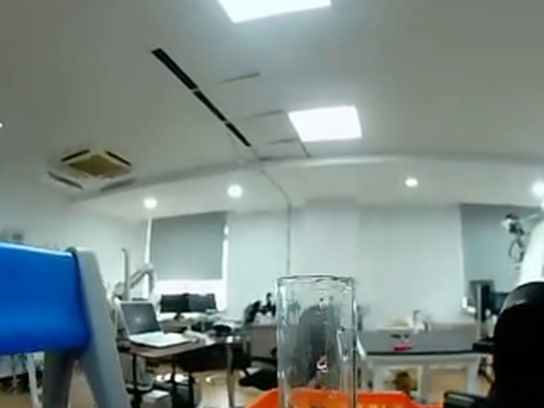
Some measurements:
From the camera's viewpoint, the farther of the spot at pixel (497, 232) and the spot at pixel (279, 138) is the spot at pixel (497, 232).
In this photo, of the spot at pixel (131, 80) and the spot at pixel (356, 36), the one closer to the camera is the spot at pixel (356, 36).
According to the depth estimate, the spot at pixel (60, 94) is 2.55 m from the camera.
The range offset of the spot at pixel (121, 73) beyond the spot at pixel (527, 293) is 2.26 m.
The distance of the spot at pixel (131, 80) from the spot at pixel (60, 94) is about 0.66 m.
